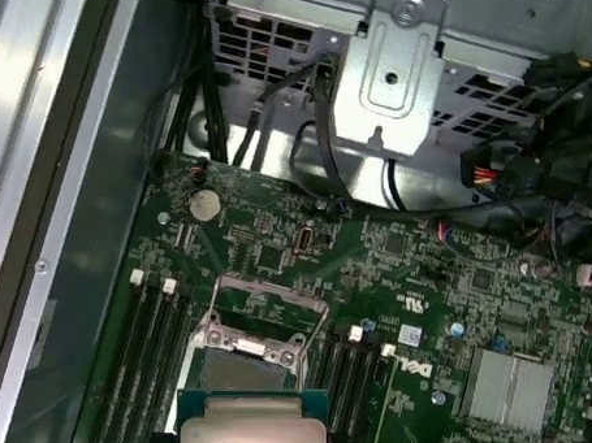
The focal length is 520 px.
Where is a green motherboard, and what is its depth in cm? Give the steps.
Location: (466, 330)
Endpoints: (109, 314), (583, 429)
Apparent span = sqrt((583 - 109)^2 + (429 - 314)^2) = 488 px
True span: about 30.2 cm
Distance from the camera = focal length * true span / apparent span = 520 * 30.2 / 488 = 32.2 cm
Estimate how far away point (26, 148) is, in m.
0.356
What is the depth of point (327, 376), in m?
0.316
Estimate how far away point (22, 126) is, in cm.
35.8
